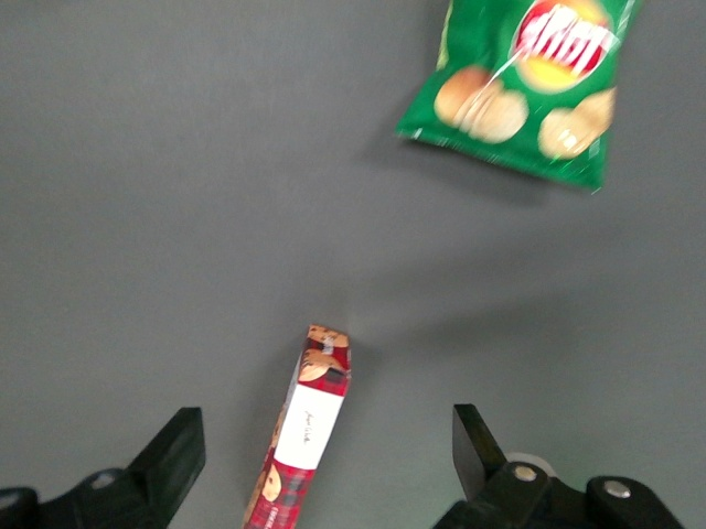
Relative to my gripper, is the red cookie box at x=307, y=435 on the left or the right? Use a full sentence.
For alignment with the red cookie box at x=307, y=435, the direction of travel is left.
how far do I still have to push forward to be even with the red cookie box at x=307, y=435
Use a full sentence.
The approach-axis offset between the TCP and the red cookie box at x=307, y=435 is 181 mm.
